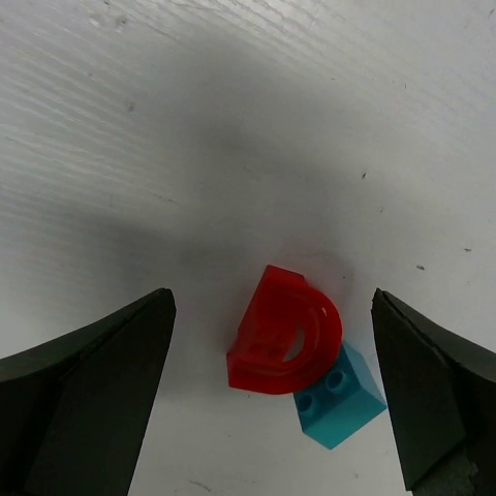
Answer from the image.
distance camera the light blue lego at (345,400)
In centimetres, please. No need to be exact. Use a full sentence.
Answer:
The light blue lego at (345,400) appears at a camera distance of 16 cm.
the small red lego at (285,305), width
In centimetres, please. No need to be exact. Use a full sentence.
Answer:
The true width of the small red lego at (285,305) is 4 cm.
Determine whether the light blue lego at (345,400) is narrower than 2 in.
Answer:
Yes
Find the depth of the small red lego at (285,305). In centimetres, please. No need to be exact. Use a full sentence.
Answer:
In camera coordinates, the small red lego at (285,305) has a depth of 16 cm.
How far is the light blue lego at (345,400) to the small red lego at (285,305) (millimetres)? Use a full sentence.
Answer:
In the real scene, the light blue lego at (345,400) and the small red lego at (285,305) are separated by 44 mm, point to point.
